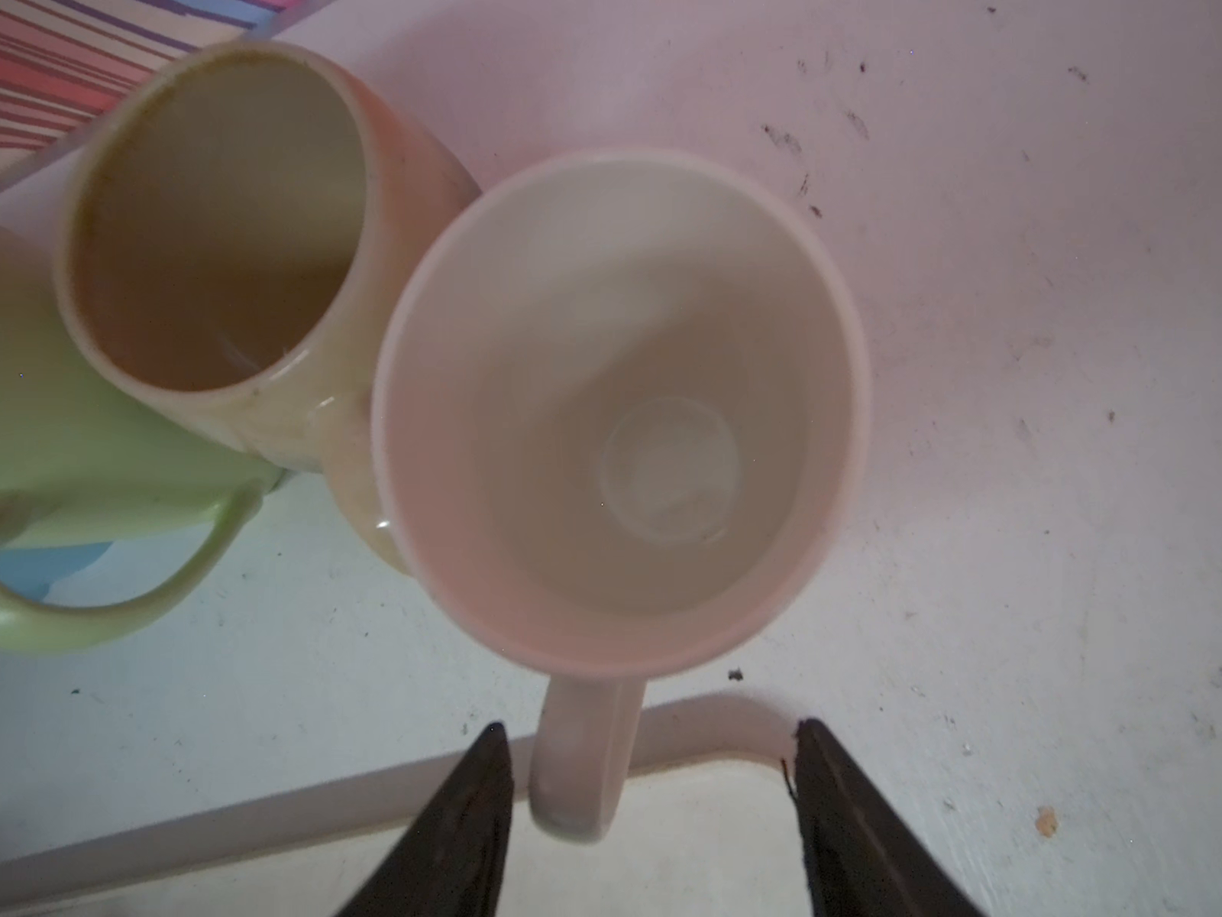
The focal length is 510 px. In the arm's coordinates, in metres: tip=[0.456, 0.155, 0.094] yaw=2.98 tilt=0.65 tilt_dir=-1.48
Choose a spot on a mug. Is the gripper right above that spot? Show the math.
Mug: pixel (666, 472)
Going straight down, the gripper lands at: (638, 750)
Error right in the image ~ -0.004 m
Error up in the image ~ 0.057 m
Image right, in the arm's axes = (cos(yaw), sin(yaw)) = (cos(2.98), sin(2.98)) = (-0.987, 0.161)
Image up, in the arm's axes = (-sin(yaw), cos(yaw)) = (-0.161, -0.987)
Move = error right * image right + error up * image up = -0.004 * (-0.987, 0.161) + 0.057 * (-0.161, -0.987) = (-0.005, -0.057) m
New position = tip + move = (0.456, 0.155) + (-0.005, -0.057) = (0.451, 0.098) m
Length of the move = sqrt((-0.005)**2 + (-0.057)**2) = 0.057 m
Lined up (within 0.02 m)? 0.057 >= 0.02, so no
